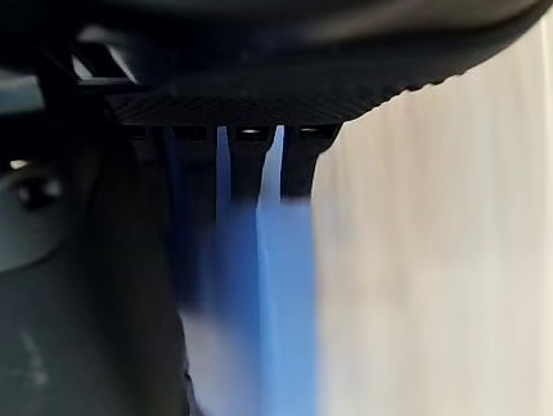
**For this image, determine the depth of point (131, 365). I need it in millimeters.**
Somewhere near 58mm.

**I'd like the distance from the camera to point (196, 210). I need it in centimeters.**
About 12.7cm from the camera.

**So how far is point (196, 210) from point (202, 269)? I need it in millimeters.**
The distance is about 44mm.

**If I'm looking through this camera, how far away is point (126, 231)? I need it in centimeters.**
About 6.0cm from the camera.

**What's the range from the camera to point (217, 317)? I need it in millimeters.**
165mm or so.

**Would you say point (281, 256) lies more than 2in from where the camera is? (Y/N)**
Y

